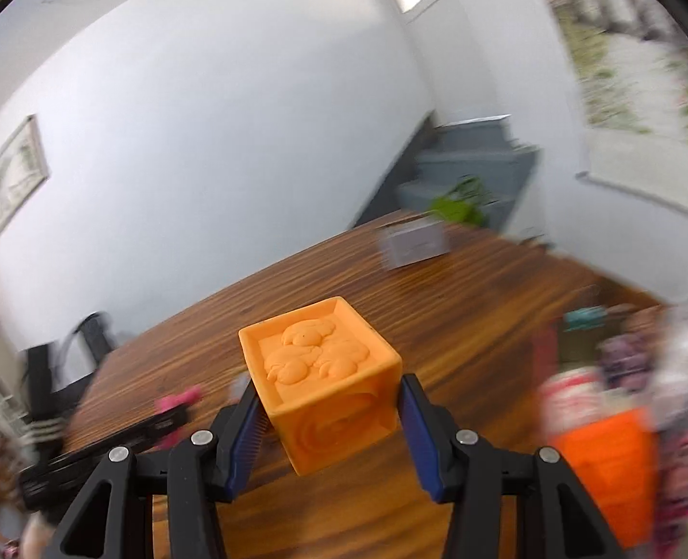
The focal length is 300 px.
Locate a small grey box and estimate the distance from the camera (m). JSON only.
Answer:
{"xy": [414, 248], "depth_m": 0.499}

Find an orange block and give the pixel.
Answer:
[609, 477]

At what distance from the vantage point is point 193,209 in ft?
5.422

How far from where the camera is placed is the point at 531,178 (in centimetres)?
116.9

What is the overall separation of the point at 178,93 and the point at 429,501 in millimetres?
2090

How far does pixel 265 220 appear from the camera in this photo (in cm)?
181.3

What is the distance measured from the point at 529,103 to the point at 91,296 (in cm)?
291.2

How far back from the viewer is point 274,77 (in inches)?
59.19

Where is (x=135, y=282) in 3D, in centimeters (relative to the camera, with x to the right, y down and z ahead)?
(-141.9, -1.2, 166.5)

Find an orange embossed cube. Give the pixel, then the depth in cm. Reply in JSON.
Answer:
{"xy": [323, 383], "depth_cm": 10.4}

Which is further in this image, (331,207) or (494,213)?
(331,207)

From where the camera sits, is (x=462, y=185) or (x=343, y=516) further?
(x=462, y=185)

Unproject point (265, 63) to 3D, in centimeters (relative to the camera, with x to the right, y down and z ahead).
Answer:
(-46.7, -137.3, 145.1)

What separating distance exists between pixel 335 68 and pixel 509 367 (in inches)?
78.30

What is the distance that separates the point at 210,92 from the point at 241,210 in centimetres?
82.1

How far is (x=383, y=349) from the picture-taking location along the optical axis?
0.369 feet

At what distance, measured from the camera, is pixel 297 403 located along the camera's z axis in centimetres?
9.5

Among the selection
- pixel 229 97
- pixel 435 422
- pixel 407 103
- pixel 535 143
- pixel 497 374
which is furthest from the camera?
pixel 407 103

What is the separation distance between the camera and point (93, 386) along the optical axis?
507mm

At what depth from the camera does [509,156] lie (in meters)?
1.149
